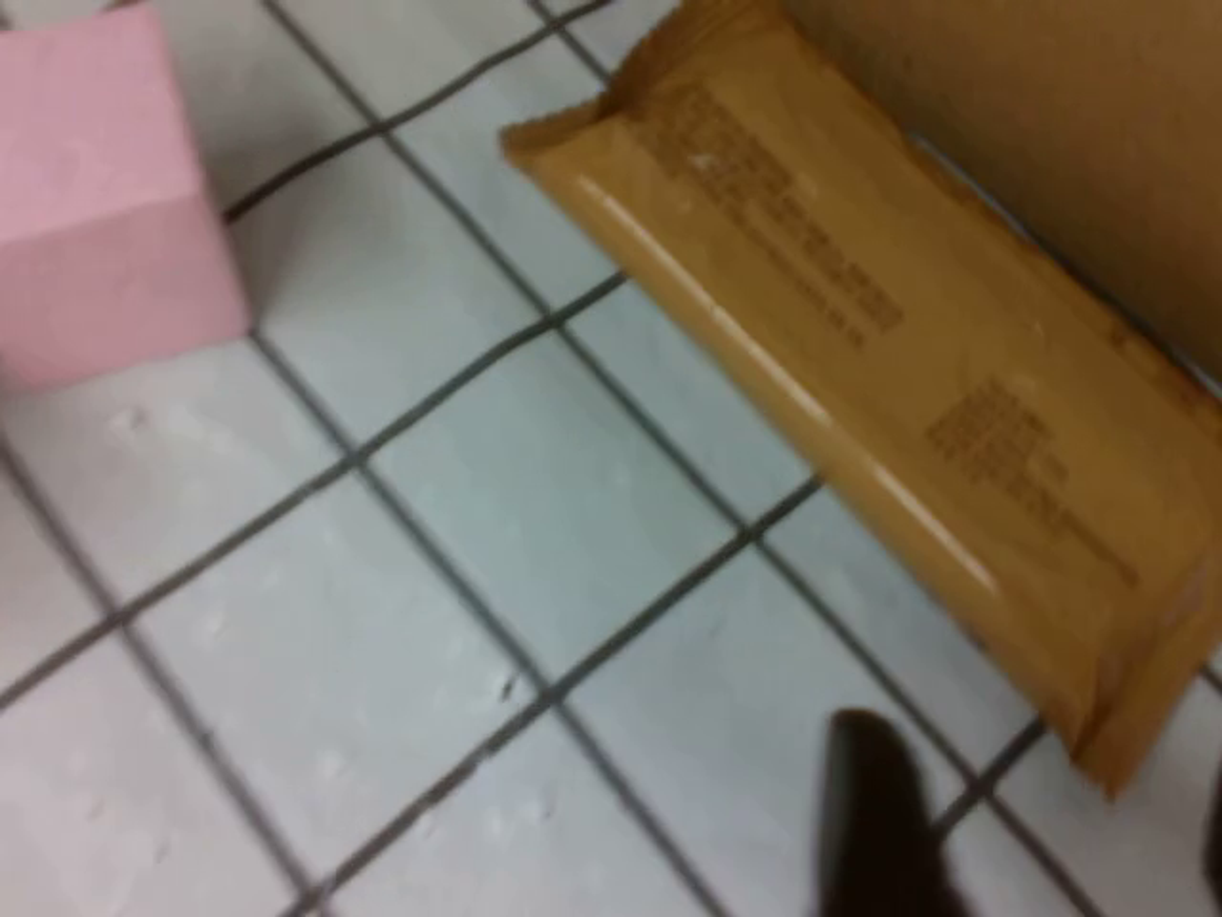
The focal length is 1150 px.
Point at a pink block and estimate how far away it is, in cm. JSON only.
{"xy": [117, 266], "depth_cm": 16.0}
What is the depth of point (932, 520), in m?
0.17
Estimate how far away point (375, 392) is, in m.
0.18
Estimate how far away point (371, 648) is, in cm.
16.7
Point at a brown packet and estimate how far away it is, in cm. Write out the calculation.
Location: (1028, 453)
Endpoints: (639, 45), (1209, 652)
Apparent span = sqrt((1209 - 639)**2 + (652 - 45)**2) = 833 px
Real span ~ 13.3 cm
Distance from the camera = focal length * real span / apparent span = 1150 * 13.3 / 833 = 18.4 cm
